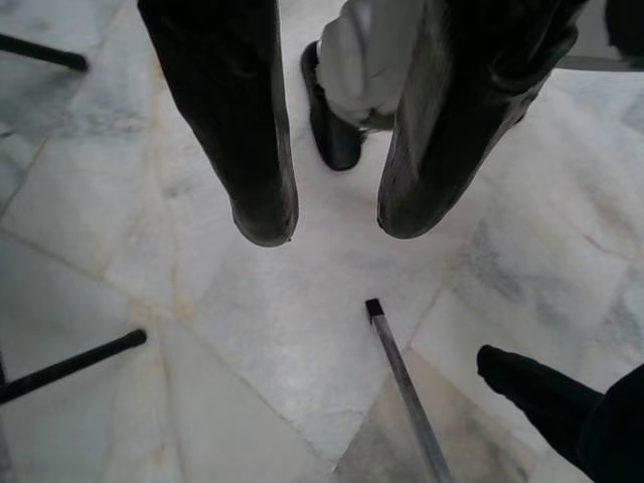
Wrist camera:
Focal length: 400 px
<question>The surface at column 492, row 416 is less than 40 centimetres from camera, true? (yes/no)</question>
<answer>no</answer>
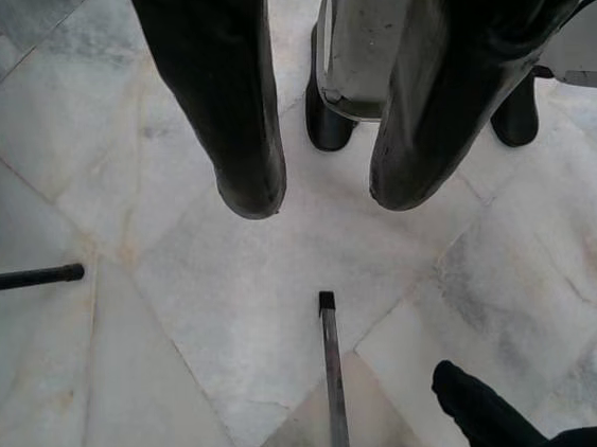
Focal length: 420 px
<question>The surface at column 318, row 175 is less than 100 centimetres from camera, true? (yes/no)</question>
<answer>yes</answer>
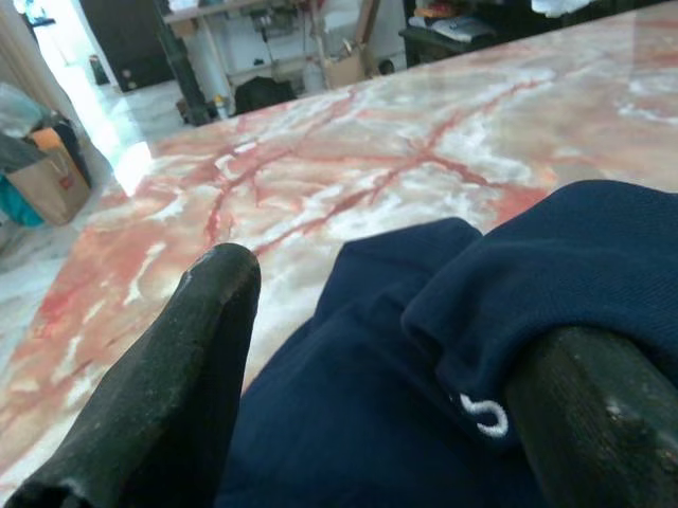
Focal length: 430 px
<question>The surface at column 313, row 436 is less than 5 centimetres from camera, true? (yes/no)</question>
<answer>no</answer>
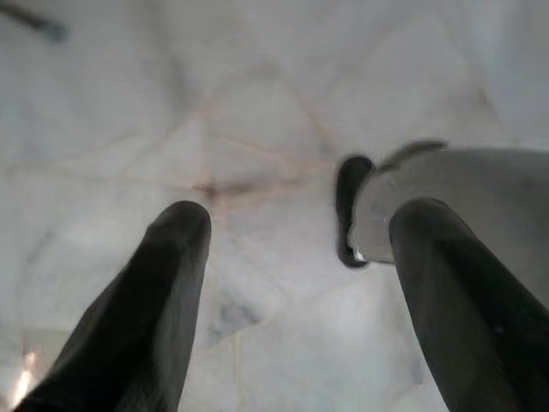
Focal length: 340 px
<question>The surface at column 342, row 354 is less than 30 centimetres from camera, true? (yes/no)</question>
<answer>no</answer>
